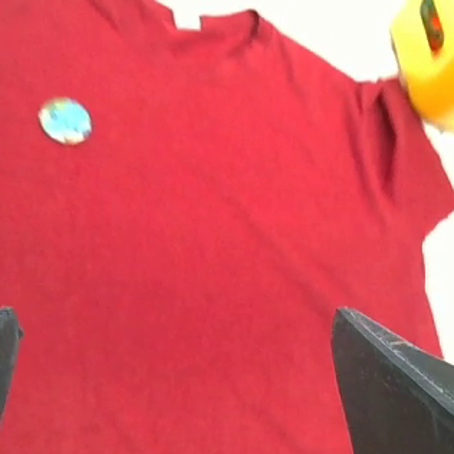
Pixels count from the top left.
Input: will need to grip the brooch, how wide is it
Roughly is fine. Spell it out.
Output: Two inches
